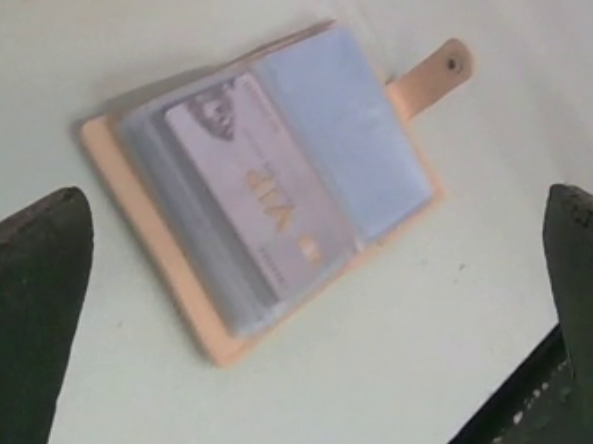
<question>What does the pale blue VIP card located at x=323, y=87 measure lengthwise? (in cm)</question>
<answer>It measures roughly 9.6 centimeters.</answer>
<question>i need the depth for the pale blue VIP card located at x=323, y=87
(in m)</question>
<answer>It's 0.360 meters away.</answer>
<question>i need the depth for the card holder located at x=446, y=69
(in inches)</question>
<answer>It's roughly 15.3 inches from the lens.</answer>
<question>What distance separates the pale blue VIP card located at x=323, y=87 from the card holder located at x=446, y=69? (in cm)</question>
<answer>~6.8 centimeters</answer>
